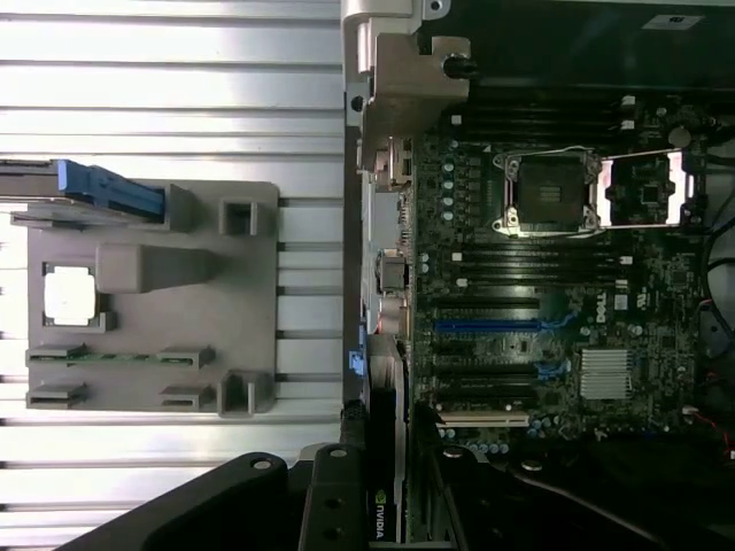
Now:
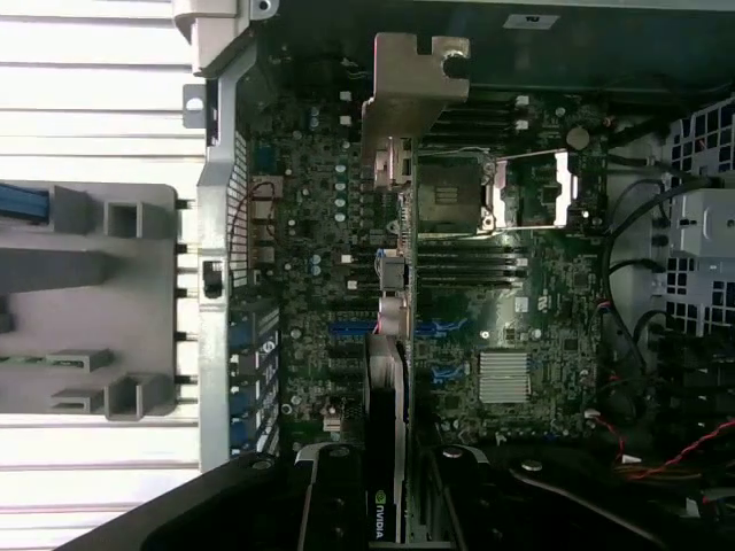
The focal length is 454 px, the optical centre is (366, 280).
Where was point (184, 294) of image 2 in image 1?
[284, 292]
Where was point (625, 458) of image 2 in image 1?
[733, 454]
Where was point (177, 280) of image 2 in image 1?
[278, 278]
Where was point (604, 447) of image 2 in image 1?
[709, 443]
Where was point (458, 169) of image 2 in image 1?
[562, 168]
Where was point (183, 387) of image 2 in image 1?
[282, 385]
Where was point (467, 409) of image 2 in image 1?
[568, 405]
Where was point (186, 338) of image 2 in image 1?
[285, 336]
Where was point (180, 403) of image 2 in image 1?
[279, 401]
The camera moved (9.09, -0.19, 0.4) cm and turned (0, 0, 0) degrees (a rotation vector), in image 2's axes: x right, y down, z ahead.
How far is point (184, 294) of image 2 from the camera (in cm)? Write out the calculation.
Match in image 1: (284, 292)
Lens distortion: small
With the camera's turn undone = (284, 292) rotated by (0, 0, 0) degrees = (284, 292)
Parallax in x = 284 - 184 = 100 px
Pixels from centre = 284 - 366 = -82 px
Depth = (focal length * move right - pixels from centre * move ahead) / parallax = (454 * 9.09 - (-82) * 0.4) / 100 = (4126.86 - (-32.8)) / 100 = 4159.66 / 100 = 41.6 cm
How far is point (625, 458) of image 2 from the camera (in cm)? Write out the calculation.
Match in image 1: (733, 454)
Lens distortion: small
With the camera's turn undone = (733, 454) rotated by (0, 0, 0) degrees = (733, 454)
Parallax in x = 733 - 625 = 108 px
Pixels from centre = 733 - 366 = 367 px
Depth = (focal length * move right - pixels from centre * move ahead) / parallax = (454 * 9.09 - 367 * 0.4) / 108 = (4126.86 - 146.8) / 108 = 3980.06 / 108 = 36.9 cm
